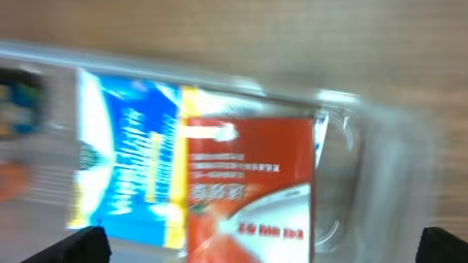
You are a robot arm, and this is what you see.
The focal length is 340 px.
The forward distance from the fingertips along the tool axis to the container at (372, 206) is 128 millimetres.
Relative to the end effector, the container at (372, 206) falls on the right.
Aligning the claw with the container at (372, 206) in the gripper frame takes 84 millimetres right and 88 millimetres down.
